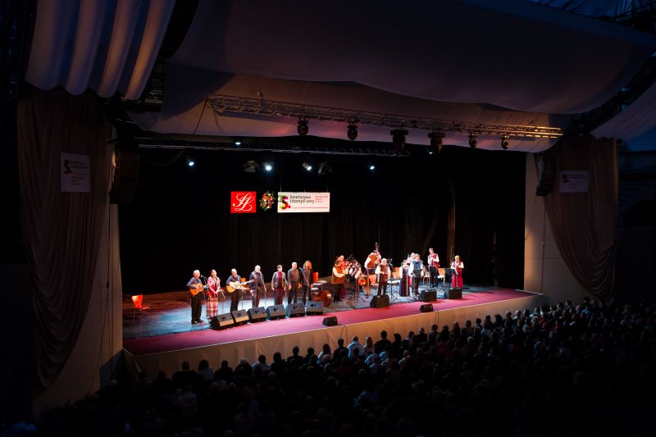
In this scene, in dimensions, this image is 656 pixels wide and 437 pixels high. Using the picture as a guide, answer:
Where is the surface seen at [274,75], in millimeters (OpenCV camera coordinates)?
(-919, -2454, 8586)

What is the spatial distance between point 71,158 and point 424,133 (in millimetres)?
8609

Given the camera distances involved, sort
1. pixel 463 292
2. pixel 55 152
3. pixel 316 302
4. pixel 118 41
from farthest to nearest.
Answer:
pixel 463 292 → pixel 316 302 → pixel 55 152 → pixel 118 41

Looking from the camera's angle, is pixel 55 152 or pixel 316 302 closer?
pixel 55 152

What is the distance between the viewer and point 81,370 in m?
8.75

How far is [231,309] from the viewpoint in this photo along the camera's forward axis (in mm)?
13180

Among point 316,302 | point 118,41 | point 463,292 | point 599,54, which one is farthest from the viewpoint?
point 463,292

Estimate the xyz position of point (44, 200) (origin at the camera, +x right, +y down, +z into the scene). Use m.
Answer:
(-4.41, -0.28, 7.82)

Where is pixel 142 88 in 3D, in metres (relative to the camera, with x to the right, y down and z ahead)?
(-2.84, -1.98, 7.68)

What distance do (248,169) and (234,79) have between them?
5.59 metres

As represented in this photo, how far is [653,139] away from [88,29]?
18.4 meters

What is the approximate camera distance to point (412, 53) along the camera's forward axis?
8586mm

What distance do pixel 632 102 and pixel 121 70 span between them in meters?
13.3

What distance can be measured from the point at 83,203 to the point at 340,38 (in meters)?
5.18

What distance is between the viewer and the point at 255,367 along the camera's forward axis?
26.0 feet

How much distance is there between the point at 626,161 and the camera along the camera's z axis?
17906 millimetres

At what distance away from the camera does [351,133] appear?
11.7m

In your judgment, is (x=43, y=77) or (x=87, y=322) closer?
(x=43, y=77)

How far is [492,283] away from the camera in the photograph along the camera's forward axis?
1917 centimetres

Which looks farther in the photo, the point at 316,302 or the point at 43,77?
the point at 316,302

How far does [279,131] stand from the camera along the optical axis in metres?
11.6

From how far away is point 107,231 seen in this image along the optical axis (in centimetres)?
971

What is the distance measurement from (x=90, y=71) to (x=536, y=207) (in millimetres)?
14188
